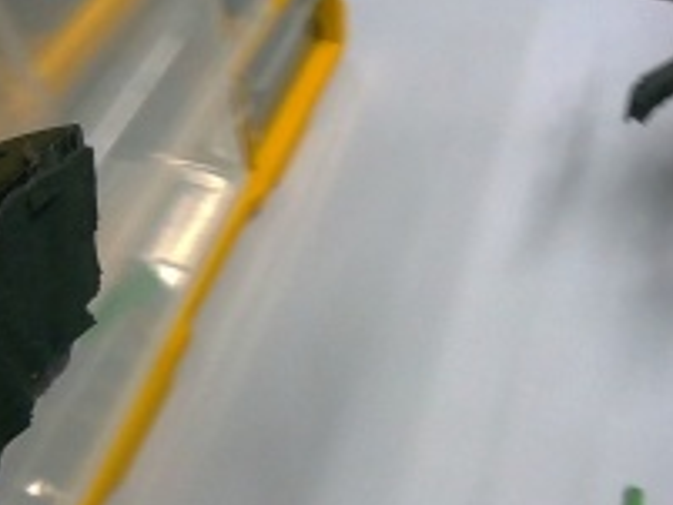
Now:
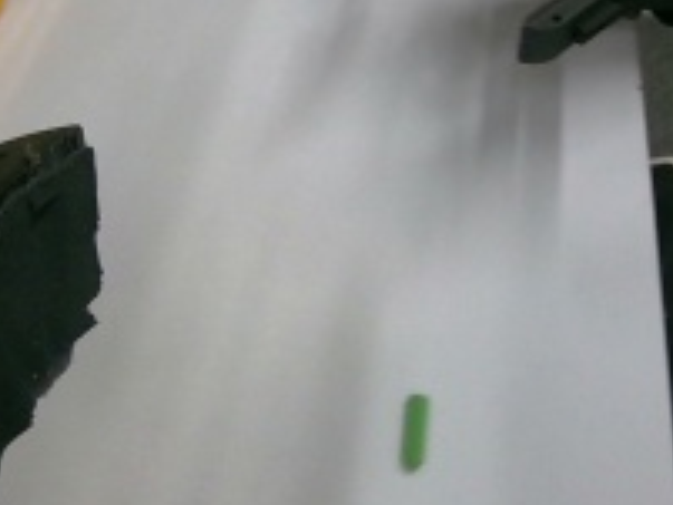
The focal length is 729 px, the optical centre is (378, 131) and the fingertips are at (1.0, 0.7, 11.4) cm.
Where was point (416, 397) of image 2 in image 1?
[632, 489]
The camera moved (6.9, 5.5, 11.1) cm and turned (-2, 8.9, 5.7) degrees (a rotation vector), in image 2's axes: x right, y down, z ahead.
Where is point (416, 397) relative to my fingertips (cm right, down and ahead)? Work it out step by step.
In image 1: (632, 489)
Lens distortion: small
Corrected for the turn = (632, 489) rotated by (2, -8.9, -5.7) degrees = (538, 424)
Shift in x = 538 − 416 = 122 px
Pixels from centre = 538 − 378 = 160 px
Depth = (focal length × move right − pixels from centre × move ahead) ÷ shift = (729 × 6.9 − 160 × 11.1) ÷ 122 = (5030.1 − 1776) ÷ 122 = 3254.1 ÷ 122 = 26.7 cm
Right of the camera = (x − centre x) × depth ÷ focal length = (416 − 378) × 26.7 ÷ 729 = 1.4 cm
Down from the camera = (y − centre y) × depth ÷ focal length = (397 − 131) × 26.7 ÷ 729 = 9.7 cm
From the fingertips = (right, down, depth) − fingertips = (1.4, 9.7, 26.7) − (1.0, 0.7, 11.4) = (0.4, 9.0, 15.3) cm
Between the fingers? no
